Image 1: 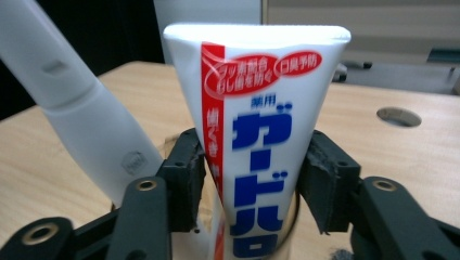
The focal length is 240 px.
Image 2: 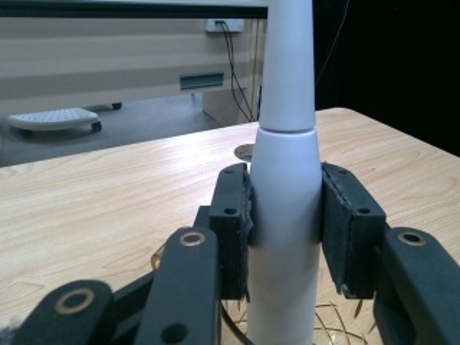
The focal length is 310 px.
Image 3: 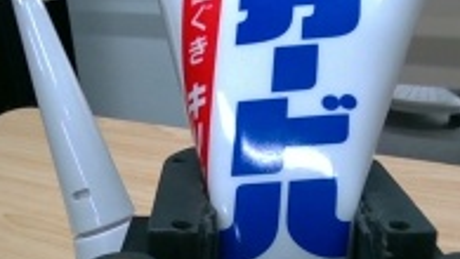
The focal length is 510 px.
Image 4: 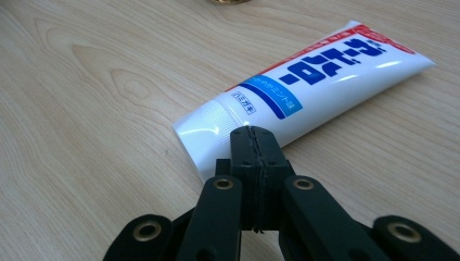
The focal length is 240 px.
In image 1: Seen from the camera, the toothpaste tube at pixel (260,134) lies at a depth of 7.4 cm.
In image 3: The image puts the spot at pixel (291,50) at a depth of 7.9 cm.
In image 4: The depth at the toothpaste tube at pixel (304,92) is 12.6 cm.
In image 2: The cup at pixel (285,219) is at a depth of 9.2 cm.
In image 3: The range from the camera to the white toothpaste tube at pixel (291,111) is 8.0 cm.
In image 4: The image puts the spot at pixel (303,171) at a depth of 13.0 cm.
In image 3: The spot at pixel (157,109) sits 156.9 cm from the camera.
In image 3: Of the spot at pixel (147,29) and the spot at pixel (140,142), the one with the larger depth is the spot at pixel (147,29).
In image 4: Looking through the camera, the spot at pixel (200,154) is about 10.5 cm away.
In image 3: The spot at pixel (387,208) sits 8.0 cm from the camera.
